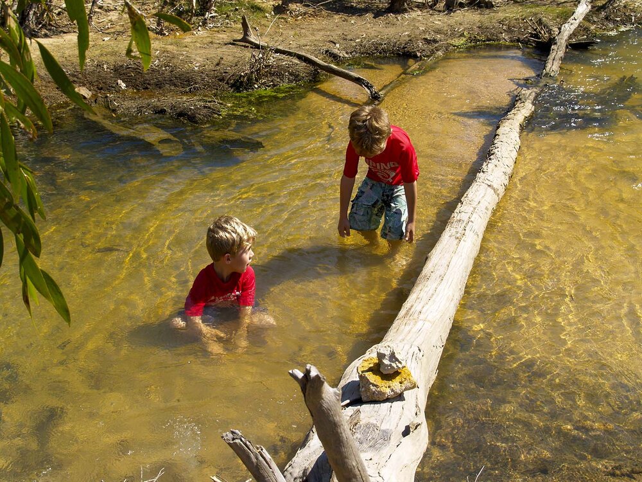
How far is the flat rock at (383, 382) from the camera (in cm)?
299.8
